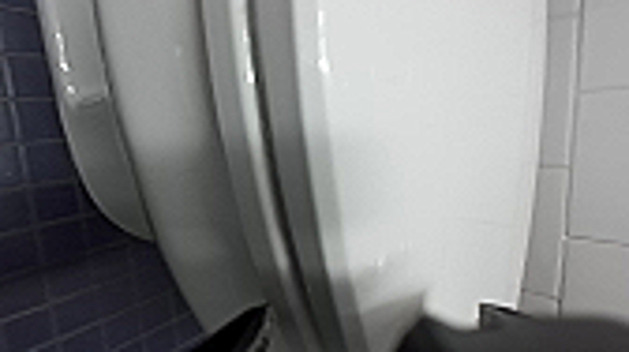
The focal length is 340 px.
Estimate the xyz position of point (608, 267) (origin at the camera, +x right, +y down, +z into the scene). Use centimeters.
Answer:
(31.9, 8.8, 35.5)

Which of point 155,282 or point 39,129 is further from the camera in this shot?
point 155,282

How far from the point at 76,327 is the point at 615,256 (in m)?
0.666

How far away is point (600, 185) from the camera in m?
0.354

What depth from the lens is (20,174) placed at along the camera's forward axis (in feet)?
1.340

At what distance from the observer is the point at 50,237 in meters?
0.432

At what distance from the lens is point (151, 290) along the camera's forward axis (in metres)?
0.534

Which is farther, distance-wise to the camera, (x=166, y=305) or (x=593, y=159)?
(x=166, y=305)

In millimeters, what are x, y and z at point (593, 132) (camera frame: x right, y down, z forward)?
(307, -57, 360)

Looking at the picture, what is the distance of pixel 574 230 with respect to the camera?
0.375 metres

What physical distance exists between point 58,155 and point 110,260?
162mm

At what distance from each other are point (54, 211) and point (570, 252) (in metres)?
0.636

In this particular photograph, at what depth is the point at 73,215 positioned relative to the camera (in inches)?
17.65

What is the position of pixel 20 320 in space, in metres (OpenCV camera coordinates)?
(-0.362, 0.169, 0.417)

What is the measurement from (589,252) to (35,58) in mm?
688

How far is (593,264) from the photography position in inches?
14.33

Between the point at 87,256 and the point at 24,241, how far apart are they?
0.245 feet

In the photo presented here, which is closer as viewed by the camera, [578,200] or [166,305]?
[578,200]

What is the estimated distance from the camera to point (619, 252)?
34.6 centimetres

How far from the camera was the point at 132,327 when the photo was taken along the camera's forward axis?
51.7 centimetres

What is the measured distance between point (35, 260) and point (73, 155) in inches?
5.51
